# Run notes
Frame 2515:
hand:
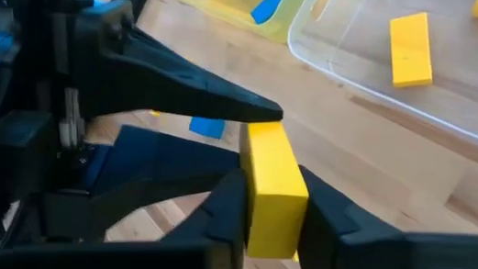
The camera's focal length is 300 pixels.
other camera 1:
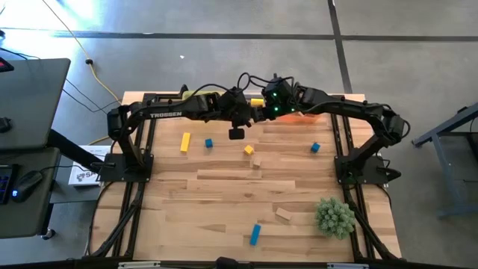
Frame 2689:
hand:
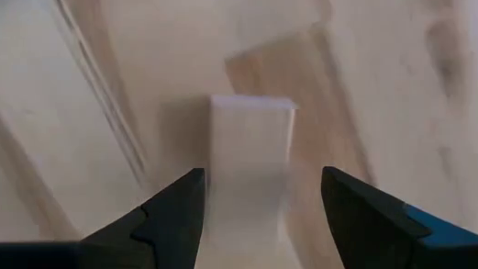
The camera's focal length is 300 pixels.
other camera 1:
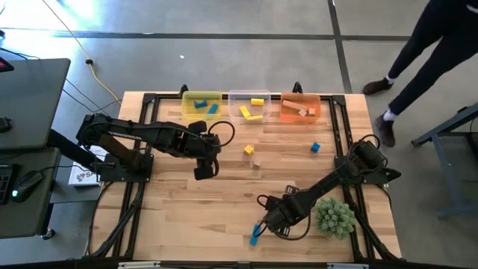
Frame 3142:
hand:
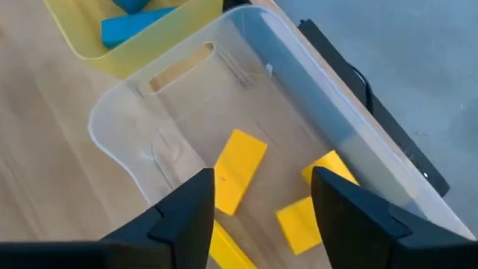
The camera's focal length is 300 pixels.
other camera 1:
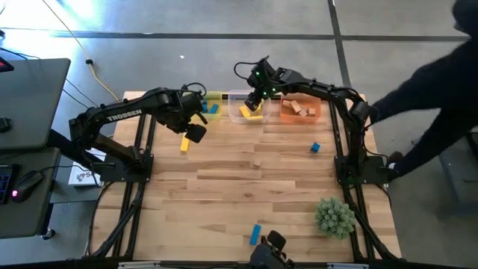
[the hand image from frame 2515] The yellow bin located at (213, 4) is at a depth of 42.2 cm.
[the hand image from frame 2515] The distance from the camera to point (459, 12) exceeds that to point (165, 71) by 14.3 cm.
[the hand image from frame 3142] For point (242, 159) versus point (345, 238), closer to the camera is point (345, 238).
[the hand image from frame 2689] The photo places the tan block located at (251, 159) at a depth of 11.4 cm.
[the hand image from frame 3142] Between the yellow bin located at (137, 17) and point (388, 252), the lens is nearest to point (388, 252).
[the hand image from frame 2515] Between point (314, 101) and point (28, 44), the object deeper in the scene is point (314, 101).
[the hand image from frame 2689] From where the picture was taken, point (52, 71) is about 10.9 cm away.
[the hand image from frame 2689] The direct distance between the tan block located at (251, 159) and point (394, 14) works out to 7.5 cm.
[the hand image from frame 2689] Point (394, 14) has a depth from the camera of 10.8 cm.
